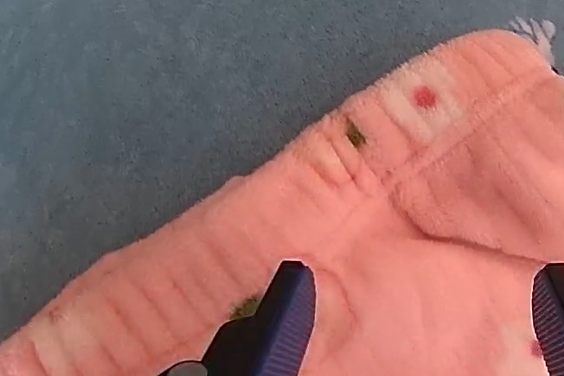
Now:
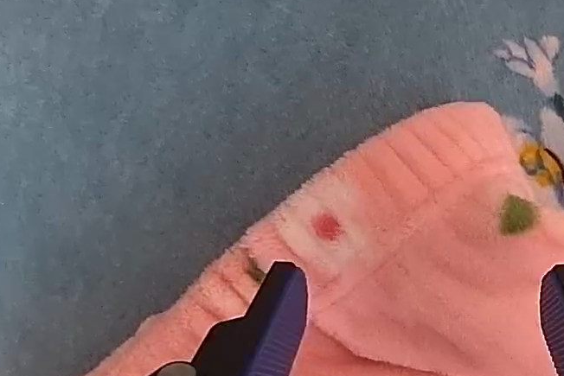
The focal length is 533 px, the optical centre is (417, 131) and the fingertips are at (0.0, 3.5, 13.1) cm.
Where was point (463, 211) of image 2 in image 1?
[540, 92]
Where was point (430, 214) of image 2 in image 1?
[515, 92]
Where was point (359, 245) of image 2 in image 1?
[455, 113]
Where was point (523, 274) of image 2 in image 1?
out of view
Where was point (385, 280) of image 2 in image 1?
[474, 146]
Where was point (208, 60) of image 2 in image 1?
out of view
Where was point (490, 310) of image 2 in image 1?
[560, 183]
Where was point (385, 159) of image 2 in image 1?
[473, 51]
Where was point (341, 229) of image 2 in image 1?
[440, 99]
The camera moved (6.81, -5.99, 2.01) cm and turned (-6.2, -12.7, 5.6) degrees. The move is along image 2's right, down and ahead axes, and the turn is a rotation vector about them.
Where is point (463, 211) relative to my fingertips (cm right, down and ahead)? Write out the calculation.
In image 1: (540, 92)
Lens distortion: small
Corrected for the turn = (540, 92) rotated by (6.2, 12.7, -5.6) degrees = (669, 8)
Shift in x = 669 - 463 = 206 px
Pixels from centre = 669 - 417 = 252 px
Depth = (focal length * move right - pixels from centre * move ahead) / shift = (533 * 6.81 - 252 * 2.01) / 206 = (3629.73 - 506.52) / 206 = 3123.21 / 206 = 15.2 cm
Right of the camera = (x - centre x) * depth / focal length = (463 - 417) * 15.2 / 533 = 1.3 cm
Down from the camera = (y - centre y) * depth / focal length = (211 - 131) * 15.2 / 533 = 2.3 cm
Offset = (right, down, depth) - fingertips = (1.3, 2.3, 15.2) - (0.0, 3.5, 13.1) = (1.3, -1.2, 2.1) cm
Would the fingertips close on that exact spot? no
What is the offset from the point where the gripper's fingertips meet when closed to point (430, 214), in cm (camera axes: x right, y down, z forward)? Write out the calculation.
In image 1: (515, 92)
Lens distortion: small
Corrected for the turn = (515, 92) rotated by (6.2, 12.7, -5.6) degrees = (639, 12)
Shift in x = 639 - 430 = 209 px
Pixels from centre = 639 - 417 = 222 px
Depth = (focal length * move right - pixels from centre * move ahead) / shift = (533 * 6.81 - 222 * 2.01) / 209 = (3629.73 - 446.22) / 209 = 3183.51 / 209 = 15.2 cm
Right of the camera = (x - centre x) * depth / focal length = (430 - 417) * 15.2 / 533 = 0.4 cm
Down from the camera = (y - centre y) * depth / focal length = (214 - 131) * 15.2 / 533 = 2.4 cm
Offset = (right, down, depth) - fingertips = (0.4, 2.4, 15.2) - (0.0, 3.5, 13.1) = (0.4, -1.1, 2.1) cm
Would the fingertips close on that exact spot? no
